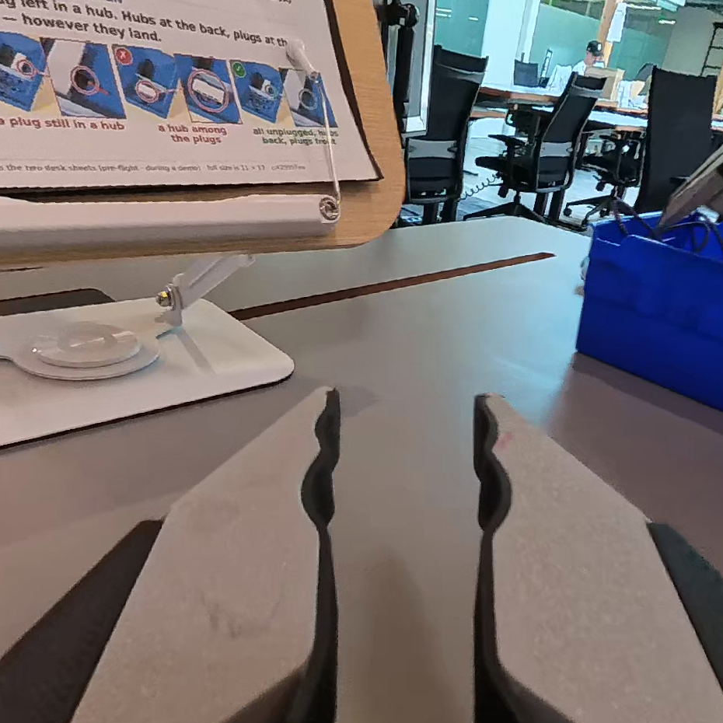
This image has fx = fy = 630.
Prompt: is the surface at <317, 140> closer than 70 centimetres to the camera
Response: Yep.

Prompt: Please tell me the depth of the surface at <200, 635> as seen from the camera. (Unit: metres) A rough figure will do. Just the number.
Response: 0.07

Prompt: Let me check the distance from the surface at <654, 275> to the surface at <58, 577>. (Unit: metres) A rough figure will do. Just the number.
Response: 0.42

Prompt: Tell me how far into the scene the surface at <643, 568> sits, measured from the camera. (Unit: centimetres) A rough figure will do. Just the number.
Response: 8

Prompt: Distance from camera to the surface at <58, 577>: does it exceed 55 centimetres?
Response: Nope.

